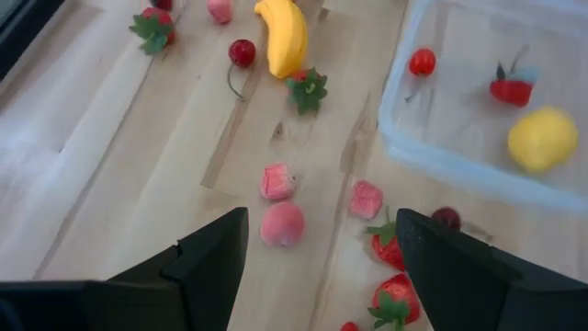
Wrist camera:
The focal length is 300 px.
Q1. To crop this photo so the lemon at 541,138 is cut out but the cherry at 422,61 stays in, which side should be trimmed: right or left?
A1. right

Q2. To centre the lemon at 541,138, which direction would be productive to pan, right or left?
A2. right

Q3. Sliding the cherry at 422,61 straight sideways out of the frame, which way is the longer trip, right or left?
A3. left

